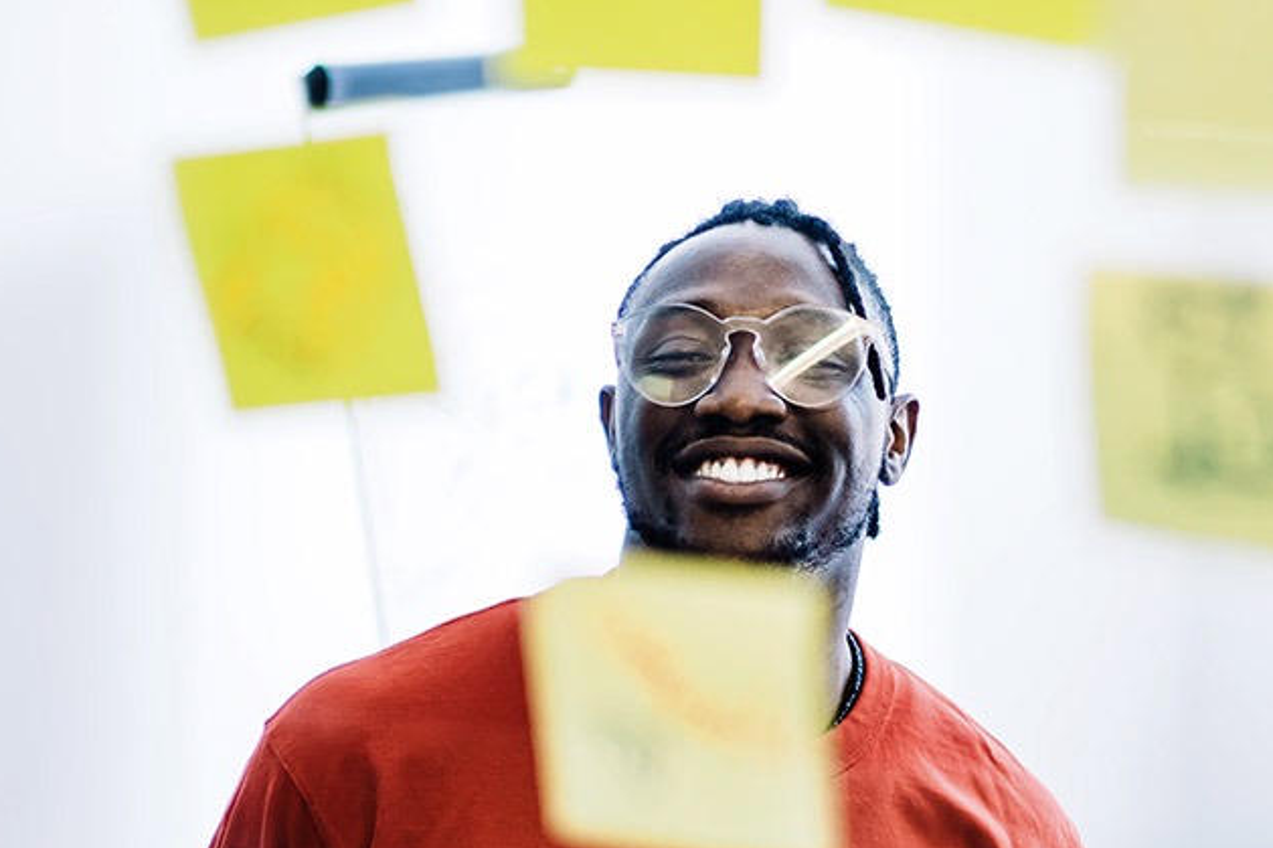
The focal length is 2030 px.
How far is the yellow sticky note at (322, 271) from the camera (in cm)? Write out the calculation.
Endpoints: (279, 146), (334, 399)
Real size ≈ 12.3 cm
Size in the image = sqrt((334 - 279)^2 + (399 - 146)^2) = 259 px
Distance = focal length * real size / size in the image = 2030 * 12.3 / 259 = 96.4 cm
